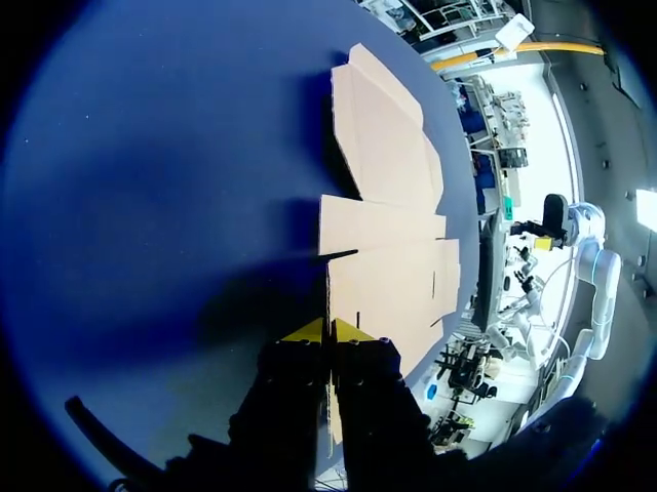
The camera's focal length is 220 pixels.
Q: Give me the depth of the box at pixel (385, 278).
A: 7.6 in
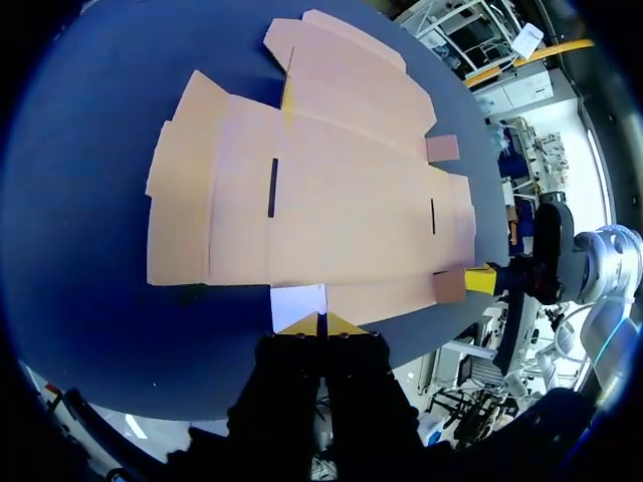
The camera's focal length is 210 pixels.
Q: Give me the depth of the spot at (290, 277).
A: 5.7 in
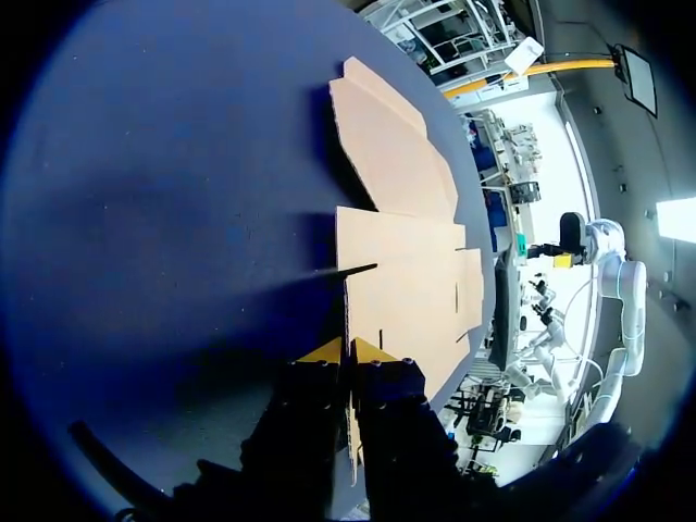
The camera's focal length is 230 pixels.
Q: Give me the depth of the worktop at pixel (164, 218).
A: 3.0 in
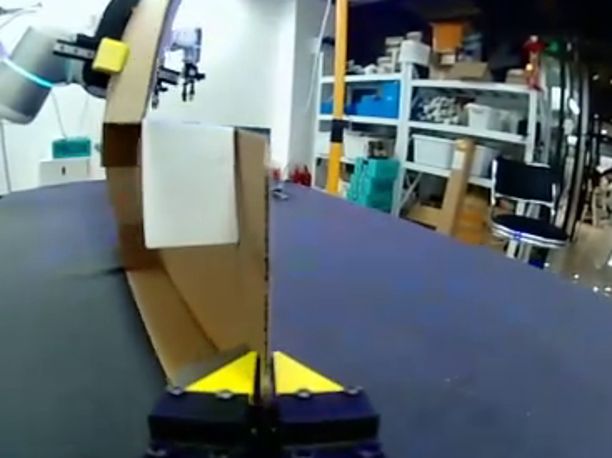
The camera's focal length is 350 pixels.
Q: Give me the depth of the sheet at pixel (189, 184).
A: 4.7 in
